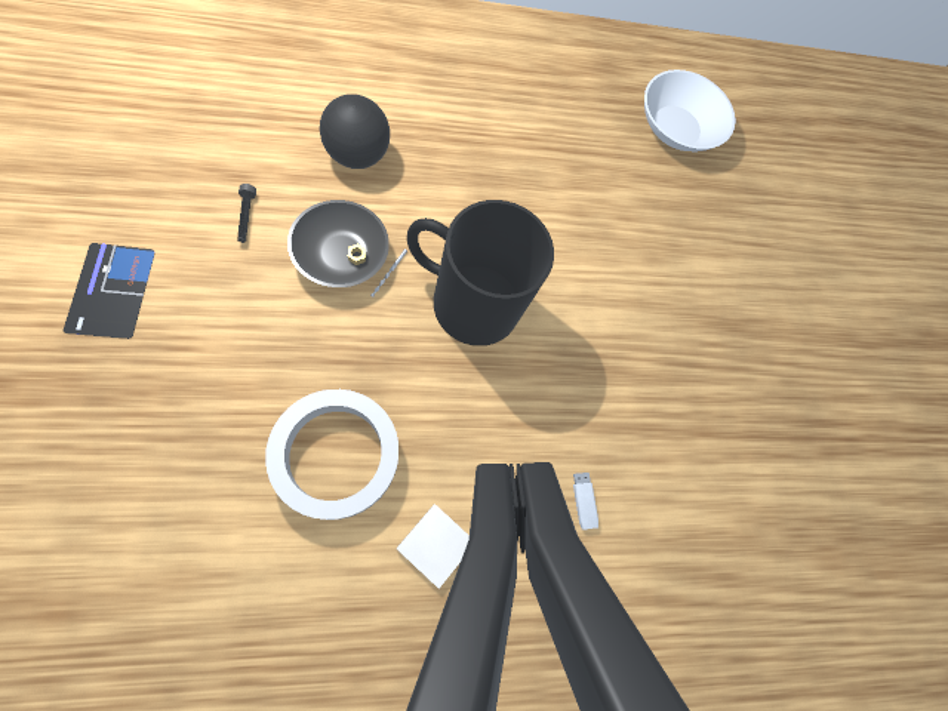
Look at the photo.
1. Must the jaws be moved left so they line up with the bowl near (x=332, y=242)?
yes
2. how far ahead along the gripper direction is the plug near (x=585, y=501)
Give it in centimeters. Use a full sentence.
The along-axis distance from the fingertips to the plug near (x=585, y=501) works out to 24.1 cm.
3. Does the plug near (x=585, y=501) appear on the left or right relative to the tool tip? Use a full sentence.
With respect to the fingers, the plug near (x=585, y=501) is located on the right.
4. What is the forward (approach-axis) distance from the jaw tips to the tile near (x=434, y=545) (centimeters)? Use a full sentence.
The fingertips would come level with the tile near (x=434, y=545) after a forward move of 20.2 cm.
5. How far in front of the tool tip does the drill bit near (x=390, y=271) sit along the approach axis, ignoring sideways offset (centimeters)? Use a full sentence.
In the pointing direction, the distance still to close between the jaws and the drill bit near (x=390, y=271) is 36.7 cm.
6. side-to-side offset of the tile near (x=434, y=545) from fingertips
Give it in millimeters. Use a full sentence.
I need to move sideways to line up with the tile near (x=434, y=545), and the move is 42 mm to the left.
